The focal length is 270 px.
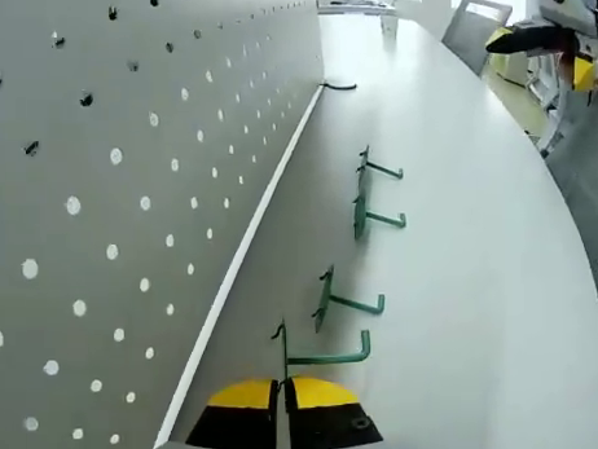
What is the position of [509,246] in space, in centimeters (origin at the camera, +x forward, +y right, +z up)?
(18.9, 18.7, -1.4)

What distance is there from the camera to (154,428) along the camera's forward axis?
0.354ft

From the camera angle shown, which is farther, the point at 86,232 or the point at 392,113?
the point at 392,113

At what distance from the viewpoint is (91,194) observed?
0.07 meters

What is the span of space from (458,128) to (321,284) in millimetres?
303

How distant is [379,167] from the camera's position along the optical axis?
25.7cm

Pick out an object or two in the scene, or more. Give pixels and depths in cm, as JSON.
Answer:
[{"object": "perforated white pegboard", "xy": [93, 180], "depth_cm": 7.5}]

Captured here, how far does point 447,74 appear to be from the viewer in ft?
1.59

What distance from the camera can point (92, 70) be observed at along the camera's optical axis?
2.46 inches

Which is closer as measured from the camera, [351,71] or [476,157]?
[476,157]

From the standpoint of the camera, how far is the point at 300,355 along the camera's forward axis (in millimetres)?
154

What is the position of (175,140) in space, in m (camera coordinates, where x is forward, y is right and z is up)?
(0.116, -0.057, 0.041)

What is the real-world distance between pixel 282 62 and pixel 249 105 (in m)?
0.09

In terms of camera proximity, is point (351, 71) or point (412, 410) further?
point (351, 71)

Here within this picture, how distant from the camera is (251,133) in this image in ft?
0.64

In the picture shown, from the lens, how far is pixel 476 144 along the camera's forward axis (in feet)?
0.96

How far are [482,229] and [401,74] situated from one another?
0.41 m

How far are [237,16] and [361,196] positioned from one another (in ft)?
0.54
